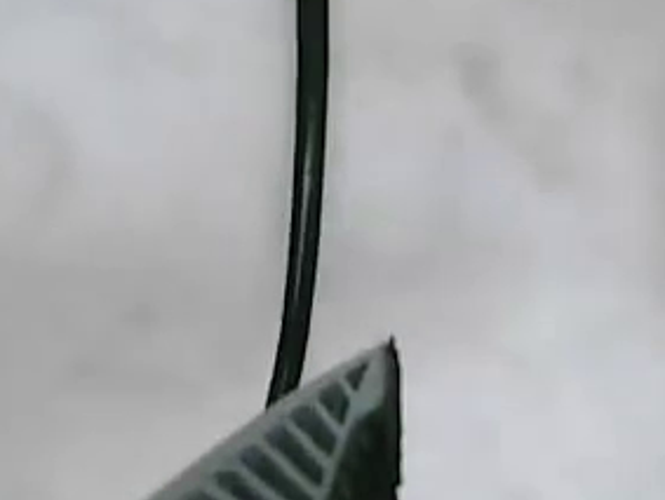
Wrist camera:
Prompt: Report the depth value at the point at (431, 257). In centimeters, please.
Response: 17.5 cm

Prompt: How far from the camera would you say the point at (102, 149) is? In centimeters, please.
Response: 17.4 cm

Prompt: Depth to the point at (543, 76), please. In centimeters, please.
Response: 15.9 cm

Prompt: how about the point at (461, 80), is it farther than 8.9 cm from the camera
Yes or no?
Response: yes

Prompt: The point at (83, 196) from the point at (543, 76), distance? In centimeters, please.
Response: 7.7 cm

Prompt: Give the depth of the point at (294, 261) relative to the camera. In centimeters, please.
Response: 17.5 cm

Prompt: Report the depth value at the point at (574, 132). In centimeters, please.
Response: 16.3 cm

